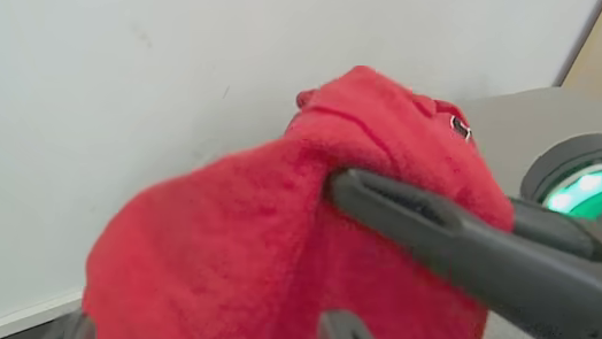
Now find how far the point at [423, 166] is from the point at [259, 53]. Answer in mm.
approximately 690 millimeters
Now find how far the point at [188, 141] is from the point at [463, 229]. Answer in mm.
approximately 674 millimeters
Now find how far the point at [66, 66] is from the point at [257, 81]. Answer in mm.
approximately 309 millimeters
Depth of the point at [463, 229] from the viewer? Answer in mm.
approximately 147 millimeters
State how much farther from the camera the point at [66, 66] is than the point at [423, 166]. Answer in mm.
approximately 443 millimeters
